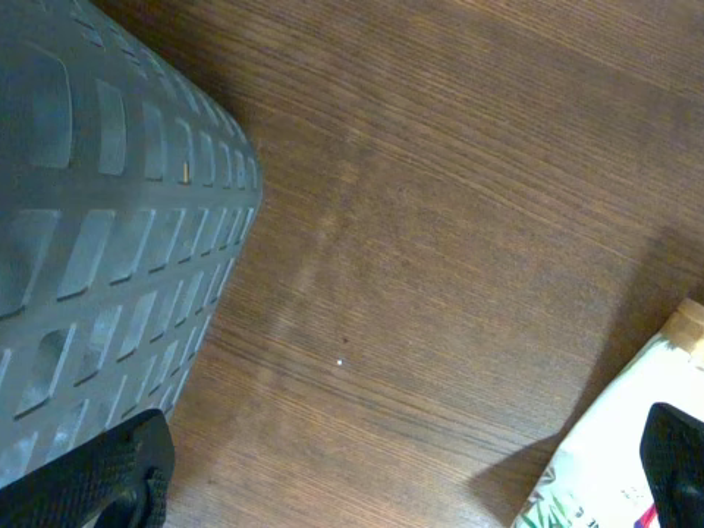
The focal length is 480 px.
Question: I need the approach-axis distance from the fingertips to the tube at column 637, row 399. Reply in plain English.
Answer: Estimated 14.9 cm.

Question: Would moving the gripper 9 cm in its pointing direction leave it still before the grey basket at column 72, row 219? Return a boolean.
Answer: false

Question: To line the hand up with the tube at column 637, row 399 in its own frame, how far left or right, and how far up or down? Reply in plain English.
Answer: The in-plane displacement from the gripper axis to the tube at column 637, row 399 amounts to 13.7 cm to the right and 12.6 cm down.

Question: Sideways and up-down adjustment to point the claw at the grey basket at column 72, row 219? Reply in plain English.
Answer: Shift it 8.4 cm to the left and 3.1 cm up.

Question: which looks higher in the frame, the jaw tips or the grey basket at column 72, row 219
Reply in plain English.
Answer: In the frame, the grey basket at column 72, row 219 appears higher than the jaw tips.

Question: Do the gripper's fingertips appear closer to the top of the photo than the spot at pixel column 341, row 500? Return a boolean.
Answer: True.

